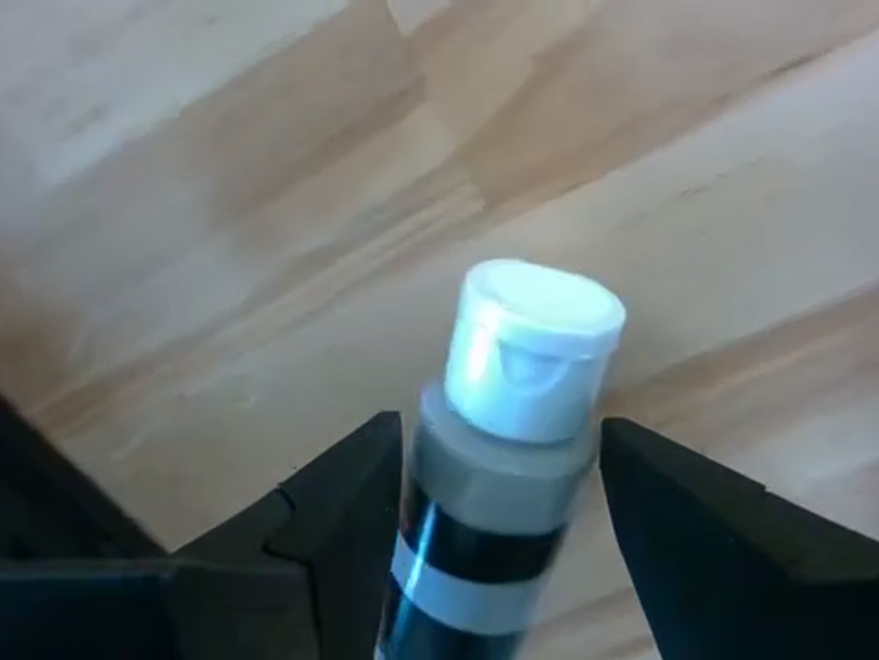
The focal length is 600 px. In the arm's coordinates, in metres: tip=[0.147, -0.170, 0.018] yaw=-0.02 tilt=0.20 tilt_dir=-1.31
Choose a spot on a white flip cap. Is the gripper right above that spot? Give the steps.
White flip cap: pixel (522, 329)
Spot straight below the gripper: (503, 439)
Offset right in the image ≈ 0.000 m
Offset up in the image ≈ 0.031 m
Image right, in the arm's axes = (cos(yaw), sin(yaw)) = (cos(-0.02), sin(-0.02)) = (1.000, -0.020)
Image up, in the arm's axes = (-sin(yaw), cos(yaw)) = (0.020, 1.000)
Move = offset right * image right + offset up * image up = 0.000 * (1.000, -0.020) + 0.031 * (0.020, 1.000) = (0.001, 0.031) m
New position = tip + move = (0.147, -0.170) + (0.001, 0.031) = (0.148, -0.139) m
Distance to move = sqrt(0.001^2 + 0.031^2) = 0.031 m
Lined up (within 0.02 m)? 0.031 >= 0.02, so no
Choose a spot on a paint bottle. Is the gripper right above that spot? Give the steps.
Paint bottle: pixel (449, 552)
Spot straight below the gripper: (503, 439)
Offset right in the image ≈ -0.011 m
Offset up in the image ≈ -0.007 m
Image right, in the arm's axes = (cos(yaw), sin(yaw)) = (cos(-0.02), sin(-0.02)) = (1.000, -0.020)
Image up, in the arm's axes = (-sin(yaw), cos(yaw)) = (0.020, 1.000)
Move = offset right * image right + offset up * image up = -0.011 * (1.000, -0.020) + (-0.007) * (0.020, 1.000) = (-0.011, -0.007) m
New position = tip + move = (0.147, -0.170) + (-0.011, -0.007) = (0.136, -0.177) m
Distance to move = sqrt((-0.011)^2 + (-0.007)^2) = 0.013 m
Lined up (within 0.02 m)? 0.013 < 0.02, so yes
